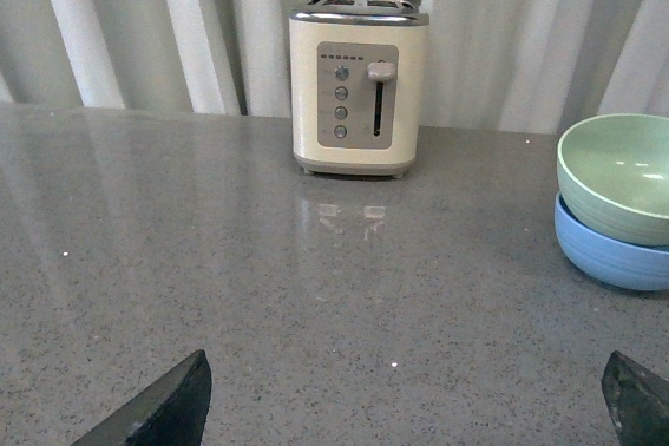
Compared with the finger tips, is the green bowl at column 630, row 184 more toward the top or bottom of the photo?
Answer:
top
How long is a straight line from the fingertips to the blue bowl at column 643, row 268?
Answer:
33.4 centimeters
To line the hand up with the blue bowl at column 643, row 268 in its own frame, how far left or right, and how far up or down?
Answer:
right 21.1 centimeters; down 11.0 centimeters
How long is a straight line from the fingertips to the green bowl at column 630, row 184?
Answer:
41.4 centimeters
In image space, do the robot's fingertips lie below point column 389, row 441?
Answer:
no
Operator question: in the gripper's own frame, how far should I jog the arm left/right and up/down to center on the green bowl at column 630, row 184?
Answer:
right 24.0 centimeters; down 7.7 centimeters
